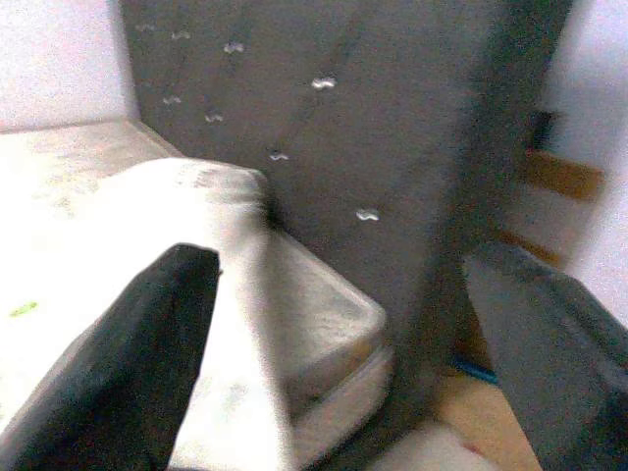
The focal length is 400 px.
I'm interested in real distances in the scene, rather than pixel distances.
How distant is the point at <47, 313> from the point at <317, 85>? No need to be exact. 49 cm
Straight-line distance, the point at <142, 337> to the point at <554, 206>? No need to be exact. 97 cm
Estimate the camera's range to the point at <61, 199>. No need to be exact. 96 cm
